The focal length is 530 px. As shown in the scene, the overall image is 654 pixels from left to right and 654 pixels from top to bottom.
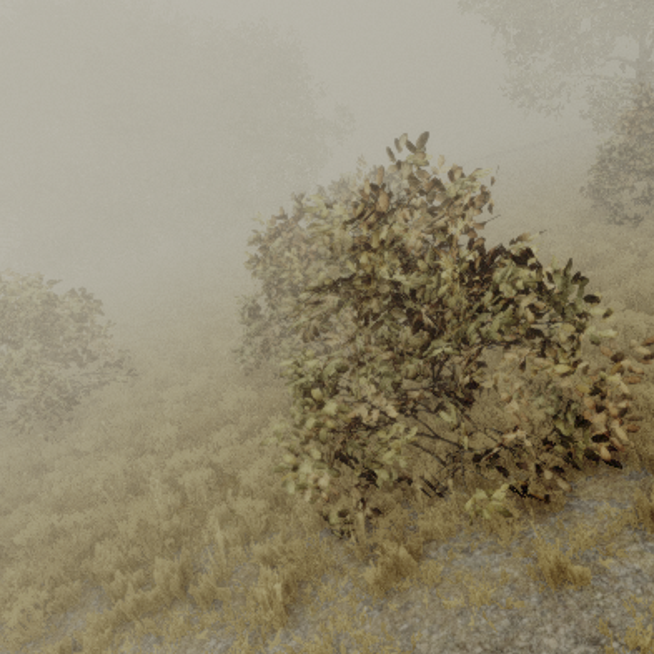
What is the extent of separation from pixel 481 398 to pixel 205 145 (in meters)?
32.0

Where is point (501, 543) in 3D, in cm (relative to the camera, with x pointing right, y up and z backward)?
(167, -204, -501)

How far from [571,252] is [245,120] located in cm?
2215

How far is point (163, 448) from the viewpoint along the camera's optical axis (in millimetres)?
9295

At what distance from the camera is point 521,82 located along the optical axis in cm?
2387

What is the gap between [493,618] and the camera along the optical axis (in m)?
4.38

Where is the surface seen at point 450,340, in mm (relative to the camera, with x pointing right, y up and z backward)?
(1260, -126, -5291)

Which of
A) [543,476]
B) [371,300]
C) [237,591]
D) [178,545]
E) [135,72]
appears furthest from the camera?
[135,72]

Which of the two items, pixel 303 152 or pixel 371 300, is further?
pixel 303 152

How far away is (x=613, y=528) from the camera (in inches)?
184

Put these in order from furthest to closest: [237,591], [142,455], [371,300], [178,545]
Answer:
[142,455] → [178,545] → [237,591] → [371,300]

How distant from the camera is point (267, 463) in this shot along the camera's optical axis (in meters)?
7.34

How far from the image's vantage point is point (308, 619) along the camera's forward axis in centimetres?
503

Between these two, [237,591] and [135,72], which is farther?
[135,72]

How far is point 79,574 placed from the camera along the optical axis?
673cm

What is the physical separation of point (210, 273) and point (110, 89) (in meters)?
13.6

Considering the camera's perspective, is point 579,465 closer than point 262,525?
Yes

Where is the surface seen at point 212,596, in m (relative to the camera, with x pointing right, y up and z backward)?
(-1.13, -2.71, -5.67)

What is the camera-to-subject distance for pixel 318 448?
5727mm

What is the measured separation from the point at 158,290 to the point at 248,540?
19.6m

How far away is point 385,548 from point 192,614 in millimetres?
2022

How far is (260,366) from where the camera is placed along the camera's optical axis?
11.1m
